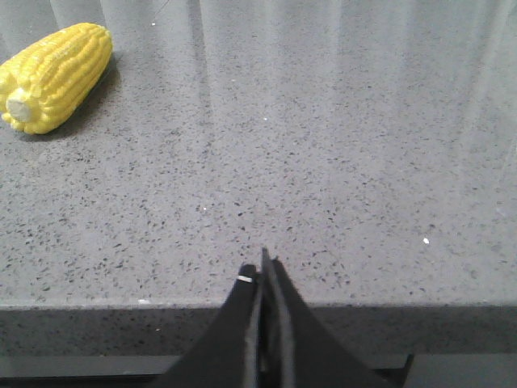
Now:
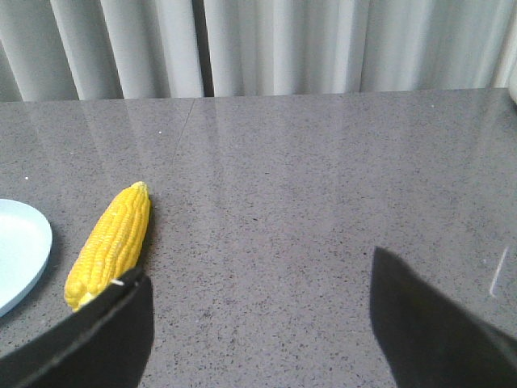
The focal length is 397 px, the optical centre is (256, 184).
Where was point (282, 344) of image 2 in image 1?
[267, 153]
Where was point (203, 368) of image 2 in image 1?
[167, 172]
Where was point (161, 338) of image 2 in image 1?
[115, 150]
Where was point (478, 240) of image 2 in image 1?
[503, 76]
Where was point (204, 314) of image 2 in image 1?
[171, 133]
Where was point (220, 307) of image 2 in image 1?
[192, 127]
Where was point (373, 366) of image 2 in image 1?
[382, 167]
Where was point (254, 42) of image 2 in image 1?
out of view
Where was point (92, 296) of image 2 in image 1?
[24, 92]
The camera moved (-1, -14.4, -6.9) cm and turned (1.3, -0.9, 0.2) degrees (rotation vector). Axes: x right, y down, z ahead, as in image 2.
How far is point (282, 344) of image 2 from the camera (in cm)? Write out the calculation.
Same point in image 1: (267, 153)
Lens distortion: small
Corrected for the turn = (267, 153) rotated by (-1.3, 0.9, -0.2) degrees = (273, 162)
Parallax in y = 162 - 344 = -182 px
Pixels from centre = 162 - 184 = -22 px
Depth = (focal length × move down - pixels from centre × move ahead) / parallax = (397 × (-14.4) - (-22) × (-6.9)) / (-182) = (-5716.8 - 151.8) / (-182) = -5868.6 / (-182) = 32.2 cm
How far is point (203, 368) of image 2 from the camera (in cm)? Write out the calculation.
Same point in image 1: (167, 172)
Lens distortion: small
Corrected for the turn = (167, 172) rotated by (-1.3, 0.9, -0.2) degrees = (174, 181)
Parallax in y = 181 - 368 = -187 px
Pixels from centre = 181 - 184 = -3 px
Depth = (focal length × move down - pixels from centre × move ahead) / parallax = (397 × (-14.4) - (-3) × (-6.9)) / (-187) = (-5716.8 - 20.7) / (-187) = -5737.5 / (-187) = 30.7 cm
